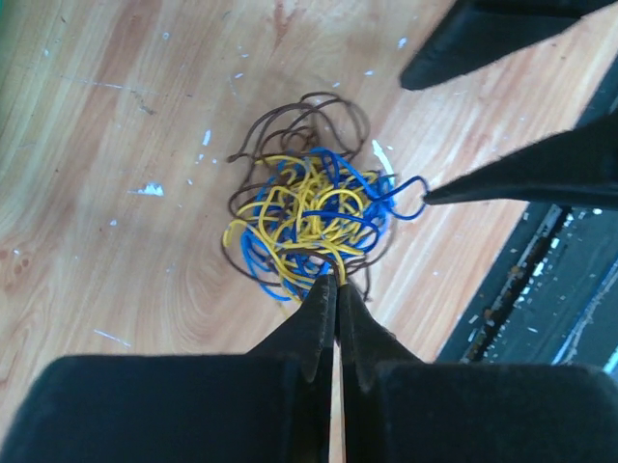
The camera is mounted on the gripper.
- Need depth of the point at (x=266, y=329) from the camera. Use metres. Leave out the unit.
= 0.274
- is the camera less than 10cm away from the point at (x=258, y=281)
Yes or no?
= No
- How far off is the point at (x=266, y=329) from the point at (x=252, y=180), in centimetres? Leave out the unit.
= 9.7
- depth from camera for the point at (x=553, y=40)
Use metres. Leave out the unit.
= 0.257
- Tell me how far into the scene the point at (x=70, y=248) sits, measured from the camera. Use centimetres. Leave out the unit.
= 23.9
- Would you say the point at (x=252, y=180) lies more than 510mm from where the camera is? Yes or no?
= No
